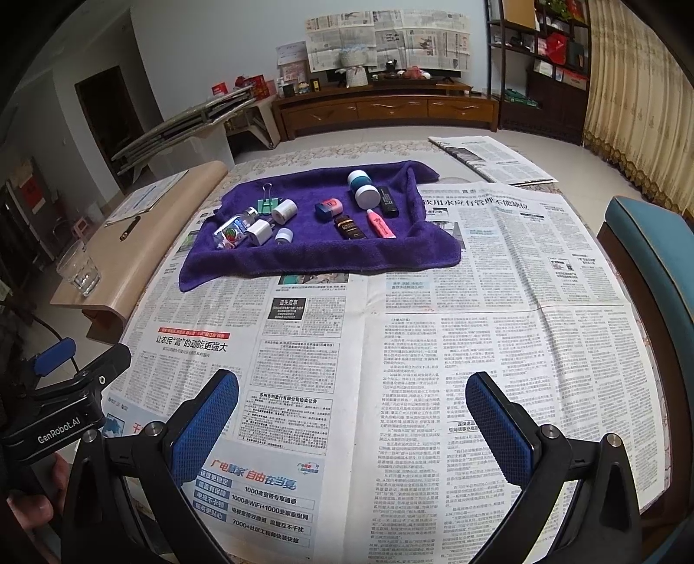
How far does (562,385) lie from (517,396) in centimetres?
5.6

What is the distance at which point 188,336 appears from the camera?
11.65 inches

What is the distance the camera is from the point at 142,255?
38.0cm

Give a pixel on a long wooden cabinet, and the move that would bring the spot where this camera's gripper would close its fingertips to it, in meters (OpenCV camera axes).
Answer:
(385, 110), offset (0.263, -1.495, 1.594)

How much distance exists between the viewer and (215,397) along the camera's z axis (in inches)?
3.39

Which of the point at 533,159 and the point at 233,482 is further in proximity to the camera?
the point at 533,159

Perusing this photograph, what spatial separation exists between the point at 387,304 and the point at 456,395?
0.119m

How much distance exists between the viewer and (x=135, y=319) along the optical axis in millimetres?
332

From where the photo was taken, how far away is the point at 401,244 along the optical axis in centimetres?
29.2

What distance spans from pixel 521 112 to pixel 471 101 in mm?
522

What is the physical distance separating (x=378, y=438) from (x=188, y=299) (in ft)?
1.039

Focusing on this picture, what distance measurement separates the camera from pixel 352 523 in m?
0.157

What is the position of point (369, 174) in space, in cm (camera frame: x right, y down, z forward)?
(3.0, -21.1, 42.7)

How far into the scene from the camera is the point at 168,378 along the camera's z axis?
0.855ft

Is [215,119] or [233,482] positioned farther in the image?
[215,119]

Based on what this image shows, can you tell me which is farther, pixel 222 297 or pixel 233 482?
pixel 222 297

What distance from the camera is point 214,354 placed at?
0.901 ft

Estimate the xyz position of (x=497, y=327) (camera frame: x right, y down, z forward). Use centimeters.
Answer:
(15.1, 3.2, 24.8)
